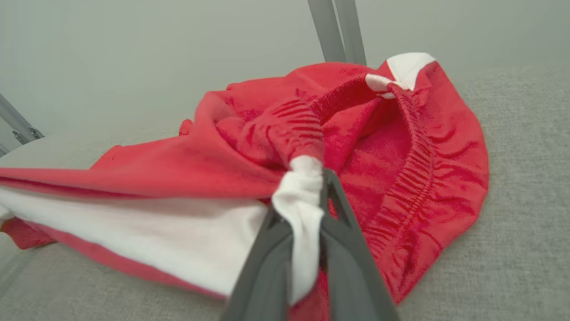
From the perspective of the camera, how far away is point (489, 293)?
0.126 metres

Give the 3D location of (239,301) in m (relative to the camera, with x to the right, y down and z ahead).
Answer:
(-0.009, 0.027, 0.063)

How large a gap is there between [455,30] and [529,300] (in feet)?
1.540

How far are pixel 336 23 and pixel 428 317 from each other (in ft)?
1.646

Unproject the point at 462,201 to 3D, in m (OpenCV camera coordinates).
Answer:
(0.085, 0.020, 0.151)

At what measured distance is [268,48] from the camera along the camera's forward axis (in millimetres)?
604

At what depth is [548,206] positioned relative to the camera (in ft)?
0.470

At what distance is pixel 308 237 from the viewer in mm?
79

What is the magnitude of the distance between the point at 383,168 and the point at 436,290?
7.3cm

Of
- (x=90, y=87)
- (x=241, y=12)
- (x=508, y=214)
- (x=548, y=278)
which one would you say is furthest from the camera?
(x=90, y=87)

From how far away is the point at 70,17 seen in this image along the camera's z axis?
27.11 inches

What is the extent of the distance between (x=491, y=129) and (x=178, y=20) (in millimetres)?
595

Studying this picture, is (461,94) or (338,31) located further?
(338,31)

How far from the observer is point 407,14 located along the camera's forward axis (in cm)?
48.4

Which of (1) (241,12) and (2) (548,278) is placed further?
(1) (241,12)

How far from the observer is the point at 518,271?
128 millimetres

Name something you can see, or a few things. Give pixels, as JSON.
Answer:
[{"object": "elastic waistband", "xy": [409, 141]}]

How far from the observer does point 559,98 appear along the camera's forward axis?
19.6 cm
